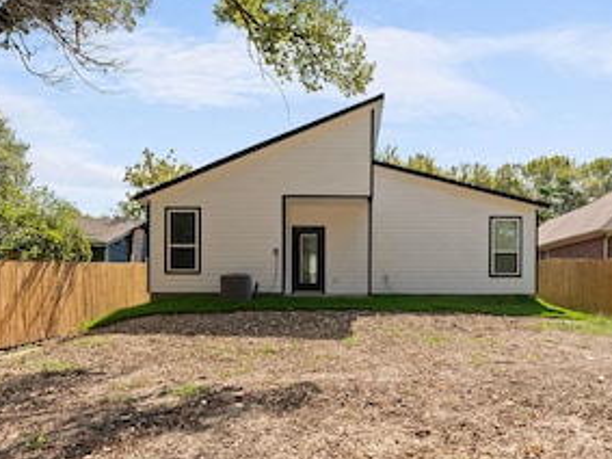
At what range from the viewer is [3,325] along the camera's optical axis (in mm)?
11787

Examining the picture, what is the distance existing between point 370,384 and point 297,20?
7128 millimetres

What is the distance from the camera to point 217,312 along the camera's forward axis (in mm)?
15427

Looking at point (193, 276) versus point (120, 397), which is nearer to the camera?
point (120, 397)

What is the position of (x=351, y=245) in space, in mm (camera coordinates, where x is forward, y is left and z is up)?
(19692, -1322, -502)

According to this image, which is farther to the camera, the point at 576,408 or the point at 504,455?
the point at 576,408

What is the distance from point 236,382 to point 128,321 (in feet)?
27.8

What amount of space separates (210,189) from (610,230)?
39.9 ft

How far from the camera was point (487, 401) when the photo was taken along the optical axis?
5963mm

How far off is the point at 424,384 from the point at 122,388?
3168mm

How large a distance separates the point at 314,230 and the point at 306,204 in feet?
2.71

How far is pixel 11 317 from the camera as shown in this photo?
12.1 meters

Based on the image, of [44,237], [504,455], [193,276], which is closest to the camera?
[504,455]

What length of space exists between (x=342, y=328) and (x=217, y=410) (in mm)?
6752

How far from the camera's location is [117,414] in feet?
19.6

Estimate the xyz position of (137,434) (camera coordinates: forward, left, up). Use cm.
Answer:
(530, 128, -157)

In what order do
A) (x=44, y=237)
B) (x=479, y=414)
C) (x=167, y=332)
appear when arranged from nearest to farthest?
(x=479, y=414)
(x=167, y=332)
(x=44, y=237)

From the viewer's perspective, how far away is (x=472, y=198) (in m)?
19.4

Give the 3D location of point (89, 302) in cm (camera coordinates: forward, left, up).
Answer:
(1622, 487, -171)

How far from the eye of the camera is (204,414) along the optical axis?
5.84m

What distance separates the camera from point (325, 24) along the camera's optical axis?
12.2 m

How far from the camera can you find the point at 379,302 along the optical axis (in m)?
17.0
